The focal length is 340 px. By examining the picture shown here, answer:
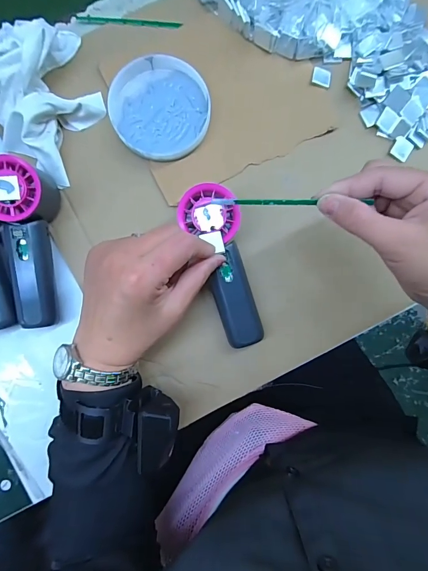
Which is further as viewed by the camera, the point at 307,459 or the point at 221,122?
the point at 221,122

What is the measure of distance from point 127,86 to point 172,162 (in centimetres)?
8.8

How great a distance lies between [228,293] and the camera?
32.8cm

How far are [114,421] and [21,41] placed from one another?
0.349 meters

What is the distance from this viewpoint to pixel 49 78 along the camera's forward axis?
0.371 metres

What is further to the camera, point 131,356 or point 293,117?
point 293,117

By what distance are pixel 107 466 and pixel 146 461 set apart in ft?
0.108

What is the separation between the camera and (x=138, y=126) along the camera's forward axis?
36.4cm

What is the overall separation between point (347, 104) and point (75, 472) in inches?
17.55

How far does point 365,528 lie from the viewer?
0.194 metres

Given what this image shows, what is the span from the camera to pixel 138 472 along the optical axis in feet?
0.971

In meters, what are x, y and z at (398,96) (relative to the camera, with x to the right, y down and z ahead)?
(0.192, -0.194, 0.354)

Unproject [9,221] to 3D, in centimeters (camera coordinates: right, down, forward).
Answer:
(-18.4, -5.6, 31.8)

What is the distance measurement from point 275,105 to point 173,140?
0.378ft

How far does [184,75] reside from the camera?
1.202 feet

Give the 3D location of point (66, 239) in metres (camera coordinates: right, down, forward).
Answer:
(-0.153, -0.047, 0.365)

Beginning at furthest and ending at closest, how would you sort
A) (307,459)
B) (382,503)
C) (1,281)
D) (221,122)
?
1. (221,122)
2. (1,281)
3. (307,459)
4. (382,503)

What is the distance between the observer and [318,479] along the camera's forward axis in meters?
0.240

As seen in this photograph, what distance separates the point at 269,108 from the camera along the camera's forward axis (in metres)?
0.370

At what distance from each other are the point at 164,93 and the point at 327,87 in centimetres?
17.3

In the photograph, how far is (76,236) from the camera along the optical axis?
367 millimetres

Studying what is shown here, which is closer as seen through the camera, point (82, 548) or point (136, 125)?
point (82, 548)

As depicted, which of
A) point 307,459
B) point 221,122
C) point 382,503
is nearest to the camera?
point 382,503
